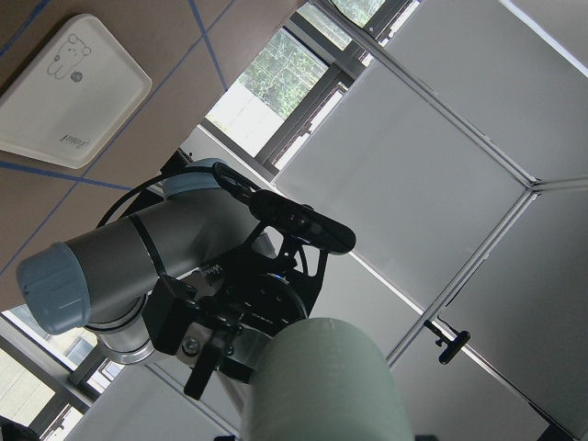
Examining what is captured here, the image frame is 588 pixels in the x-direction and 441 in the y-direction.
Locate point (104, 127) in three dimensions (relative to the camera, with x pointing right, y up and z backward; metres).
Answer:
(-0.356, 0.178, -0.799)

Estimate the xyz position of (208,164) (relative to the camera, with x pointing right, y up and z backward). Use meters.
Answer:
(-0.084, 0.056, -0.417)

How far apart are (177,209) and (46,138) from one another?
15.69 inches

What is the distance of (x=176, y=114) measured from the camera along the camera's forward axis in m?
1.074

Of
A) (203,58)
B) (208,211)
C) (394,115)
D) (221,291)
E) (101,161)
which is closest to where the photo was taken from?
(221,291)

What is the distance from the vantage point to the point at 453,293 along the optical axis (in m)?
1.293

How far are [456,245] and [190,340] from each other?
4.478 feet

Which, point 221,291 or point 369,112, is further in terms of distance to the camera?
point 369,112

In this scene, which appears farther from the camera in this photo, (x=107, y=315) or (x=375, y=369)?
(x=107, y=315)

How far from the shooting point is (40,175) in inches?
29.04

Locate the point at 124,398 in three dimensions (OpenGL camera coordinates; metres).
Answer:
(-0.684, -0.710, -1.718)

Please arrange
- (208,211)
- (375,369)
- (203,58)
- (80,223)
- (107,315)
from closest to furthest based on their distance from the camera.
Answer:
(375,369) → (208,211) → (107,315) → (203,58) → (80,223)

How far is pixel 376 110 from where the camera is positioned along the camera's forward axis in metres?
1.518

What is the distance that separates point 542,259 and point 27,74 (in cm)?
264.3

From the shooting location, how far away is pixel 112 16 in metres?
0.601

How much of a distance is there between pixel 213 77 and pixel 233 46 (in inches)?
3.78

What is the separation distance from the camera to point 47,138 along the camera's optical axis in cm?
66.6

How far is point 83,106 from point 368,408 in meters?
0.711

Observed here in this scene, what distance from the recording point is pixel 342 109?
5.216ft

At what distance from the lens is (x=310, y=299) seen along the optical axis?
344 mm

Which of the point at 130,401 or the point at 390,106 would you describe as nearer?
the point at 390,106

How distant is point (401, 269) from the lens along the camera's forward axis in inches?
60.25

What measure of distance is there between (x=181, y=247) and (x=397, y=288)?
1.251 m
